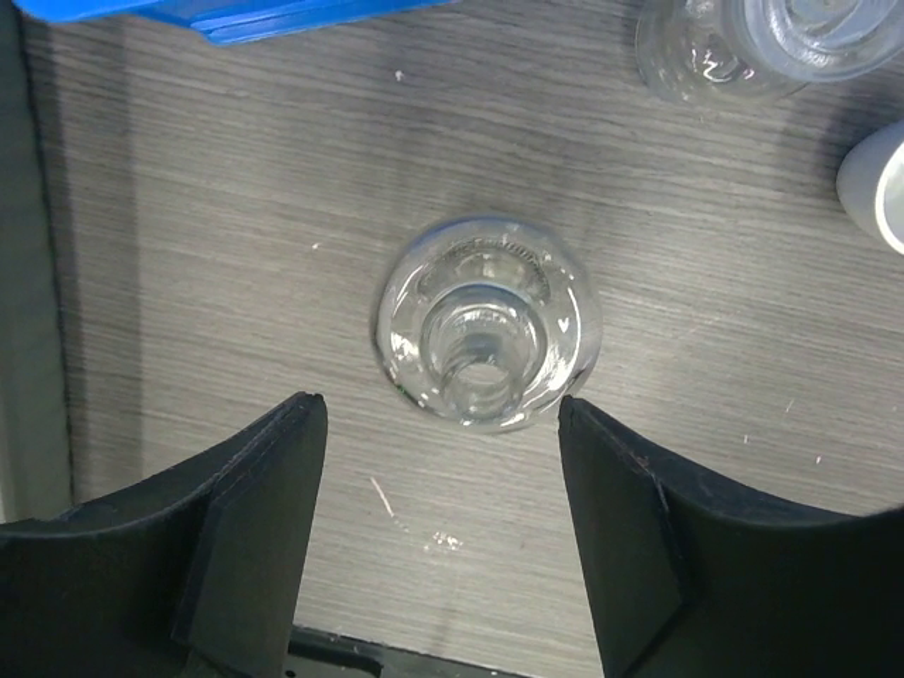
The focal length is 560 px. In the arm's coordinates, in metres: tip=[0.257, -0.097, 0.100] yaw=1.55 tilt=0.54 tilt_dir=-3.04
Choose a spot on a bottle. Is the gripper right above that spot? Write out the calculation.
Bottle: pixel (488, 325)
Where the gripper would land: (446, 376)
Gap right in the picture ~ 0.012 m
Gap up in the picture ~ 0.017 m
Picture right, in the arm's axes = (cos(yaw), sin(yaw)) = (cos(1.55), sin(1.55)) = (0.021, 1.000)
Picture up, in the arm's axes = (-sin(yaw), cos(yaw)) = (-1.000, 0.021)
Move = gap right * picture right + gap up * picture up = 0.012 * (0.021, 1.000) + 0.017 * (-1.000, 0.021) = (-0.017, 0.012) m
New position = tip + move = (0.257, -0.097) + (-0.017, 0.012) = (0.240, -0.085) m
Distance to move = sqrt((-0.017)**2 + 0.012**2) = 0.021 m
Lined up (within 0.02 m)? 0.021 >= 0.02, so no
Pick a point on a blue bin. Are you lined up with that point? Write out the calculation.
Blue bin: pixel (228, 21)
Where the gripper would land: (446, 376)
Gap right in the picture ~ -0.073 m
Gap up in the picture ~ 0.105 m
Picture right, in the arm's axes = (cos(yaw), sin(yaw)) = (cos(1.55), sin(1.55)) = (0.021, 1.000)
Picture up, in the arm's axes = (-sin(yaw), cos(yaw)) = (-1.000, 0.021)
Move = gap right * picture right + gap up * picture up = -0.073 * (0.021, 1.000) + 0.105 * (-1.000, 0.021) = (-0.107, -0.071) m
New position = tip + move = (0.257, -0.097) + (-0.107, -0.071) = (0.150, -0.168) m
Distance to move = sqrt((-0.107)**2 + (-0.071)**2) = 0.128 m
Lined up (within 0.02 m)? 0.128 >= 0.02, so no
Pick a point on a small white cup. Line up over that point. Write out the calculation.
Small white cup: pixel (870, 175)
Where the gripper would land: (446, 376)
Gap right in the picture ~ 0.131 m
Gap up in the picture ~ 0.059 m
Picture right, in the arm's axes = (cos(yaw), sin(yaw)) = (cos(1.55), sin(1.55)) = (0.021, 1.000)
Picture up, in the arm's axes = (-sin(yaw), cos(yaw)) = (-1.000, 0.021)
Move = gap right * picture right + gap up * picture up = 0.131 * (0.021, 1.000) + 0.059 * (-1.000, 0.021) = (-0.056, 0.132) m
New position = tip + move = (0.257, -0.097) + (-0.056, 0.132) = (0.201, 0.035) m
Distance to move = sqrt((-0.056)**2 + 0.132**2) = 0.143 m
Lined up to begin with (within 0.02 m)? 0.143 >= 0.02, so no
